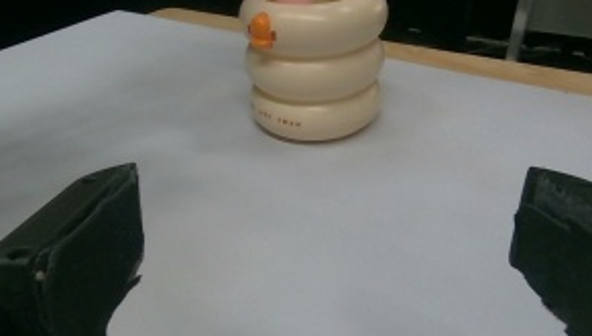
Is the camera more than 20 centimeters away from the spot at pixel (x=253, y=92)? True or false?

true

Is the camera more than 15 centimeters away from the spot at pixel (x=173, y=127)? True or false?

true

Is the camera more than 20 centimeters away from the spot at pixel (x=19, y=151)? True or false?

true

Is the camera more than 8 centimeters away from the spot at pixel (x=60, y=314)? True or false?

false

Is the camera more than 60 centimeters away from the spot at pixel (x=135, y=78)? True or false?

false

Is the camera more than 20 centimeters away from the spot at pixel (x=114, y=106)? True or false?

true

